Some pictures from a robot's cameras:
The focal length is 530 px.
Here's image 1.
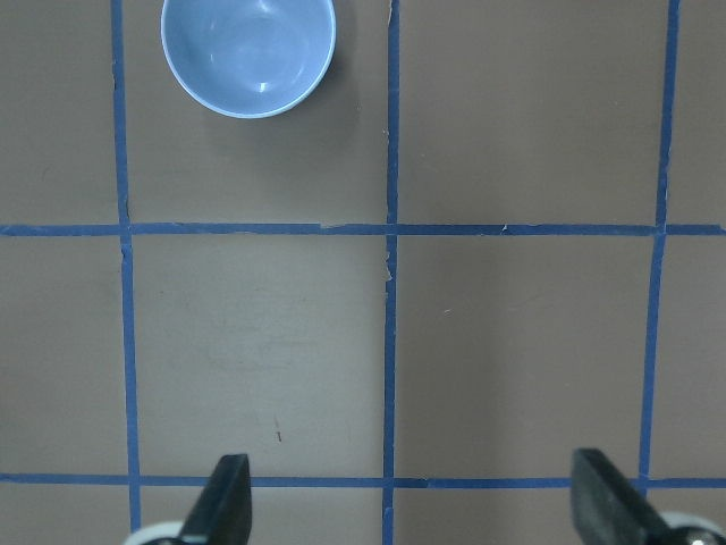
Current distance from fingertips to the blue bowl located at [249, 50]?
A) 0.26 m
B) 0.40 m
B) 0.40 m
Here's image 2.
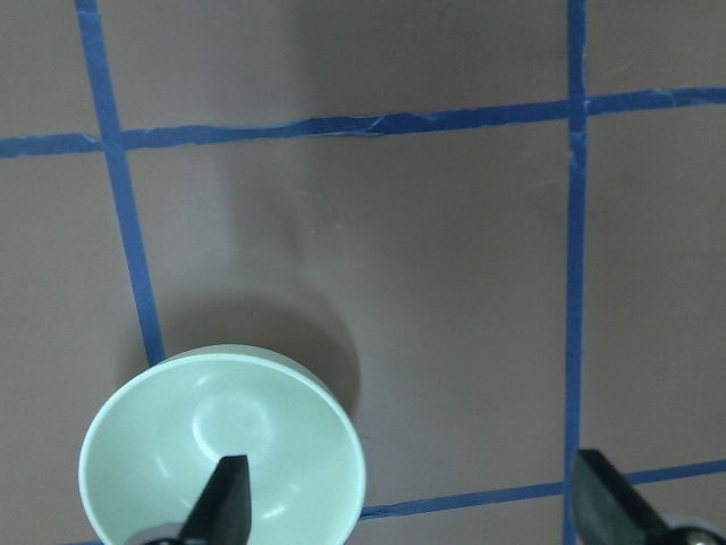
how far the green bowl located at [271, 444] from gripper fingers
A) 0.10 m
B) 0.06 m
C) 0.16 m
C) 0.16 m
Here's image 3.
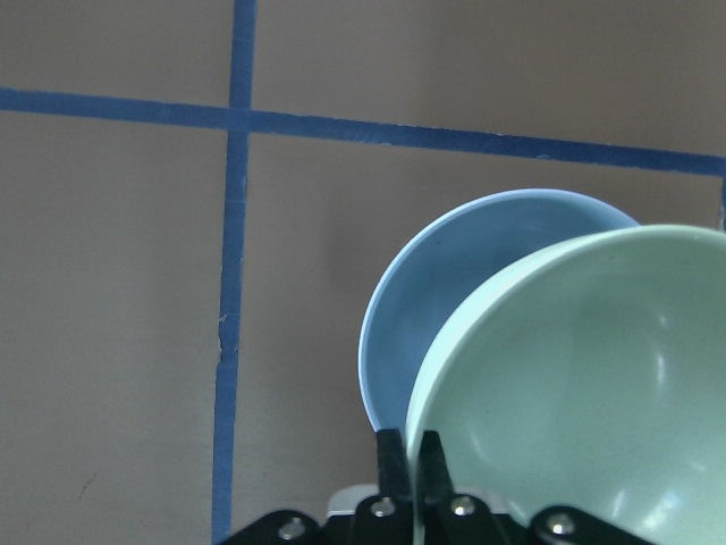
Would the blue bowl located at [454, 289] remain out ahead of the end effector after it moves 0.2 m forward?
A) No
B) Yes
A) No
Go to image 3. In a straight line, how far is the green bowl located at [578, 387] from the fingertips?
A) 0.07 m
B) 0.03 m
A) 0.07 m
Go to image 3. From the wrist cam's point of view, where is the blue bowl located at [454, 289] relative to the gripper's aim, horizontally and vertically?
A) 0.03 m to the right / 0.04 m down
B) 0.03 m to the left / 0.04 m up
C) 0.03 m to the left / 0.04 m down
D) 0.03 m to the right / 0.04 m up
D) 0.03 m to the right / 0.04 m up
